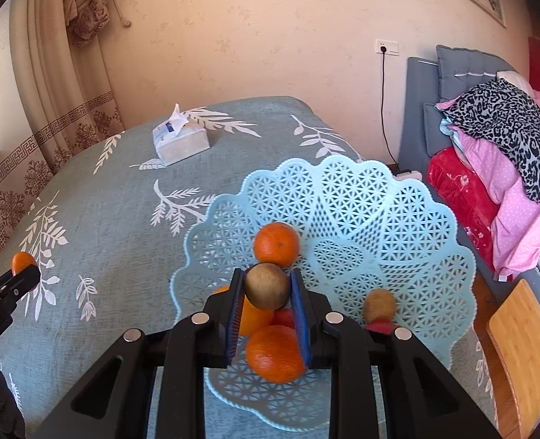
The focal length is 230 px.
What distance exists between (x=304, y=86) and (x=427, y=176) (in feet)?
2.932

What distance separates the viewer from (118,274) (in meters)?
0.211

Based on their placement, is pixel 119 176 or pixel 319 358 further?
pixel 119 176

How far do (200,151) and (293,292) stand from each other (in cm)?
35.1

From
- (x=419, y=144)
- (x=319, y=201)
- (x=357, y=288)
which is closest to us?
(x=357, y=288)

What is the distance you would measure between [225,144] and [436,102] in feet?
4.613

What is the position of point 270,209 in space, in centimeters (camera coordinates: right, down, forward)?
(0.0, -1.0, 21.6)

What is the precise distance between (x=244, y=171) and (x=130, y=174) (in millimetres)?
232

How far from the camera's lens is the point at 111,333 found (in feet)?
0.523

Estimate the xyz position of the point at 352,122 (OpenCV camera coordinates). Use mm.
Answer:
(503, -588, 1218)

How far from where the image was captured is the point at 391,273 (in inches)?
6.67

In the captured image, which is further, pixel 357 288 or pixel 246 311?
pixel 357 288

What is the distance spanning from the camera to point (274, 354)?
0.348 ft

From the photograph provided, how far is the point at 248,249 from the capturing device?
20.2 centimetres

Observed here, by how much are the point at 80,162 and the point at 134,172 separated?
0.309m

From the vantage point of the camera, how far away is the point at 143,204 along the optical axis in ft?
0.977

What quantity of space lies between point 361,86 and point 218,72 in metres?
0.796

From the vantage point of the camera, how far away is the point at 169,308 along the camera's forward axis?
0.592ft

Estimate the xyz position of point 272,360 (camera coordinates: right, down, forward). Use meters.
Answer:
(0.002, 0.075, 0.104)

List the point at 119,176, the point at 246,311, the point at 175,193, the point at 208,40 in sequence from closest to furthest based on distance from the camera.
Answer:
the point at 246,311, the point at 175,193, the point at 119,176, the point at 208,40

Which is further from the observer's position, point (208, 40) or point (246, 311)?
point (208, 40)

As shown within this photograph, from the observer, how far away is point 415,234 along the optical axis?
0.542 ft

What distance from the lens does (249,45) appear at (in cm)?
86.2
